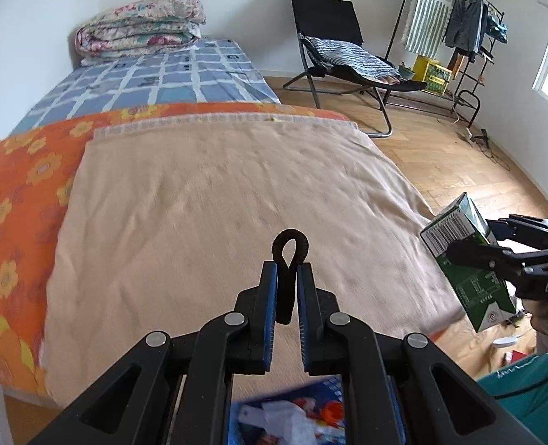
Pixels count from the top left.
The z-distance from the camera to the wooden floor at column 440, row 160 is 1.341 m.
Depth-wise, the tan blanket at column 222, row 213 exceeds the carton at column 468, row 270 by 0.206 m.
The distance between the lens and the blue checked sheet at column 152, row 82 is 0.742 m.
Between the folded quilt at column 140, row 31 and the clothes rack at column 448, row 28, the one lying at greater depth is the clothes rack.
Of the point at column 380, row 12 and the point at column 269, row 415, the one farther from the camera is the point at column 380, row 12.
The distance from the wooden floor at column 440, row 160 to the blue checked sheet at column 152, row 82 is 1.637 m.
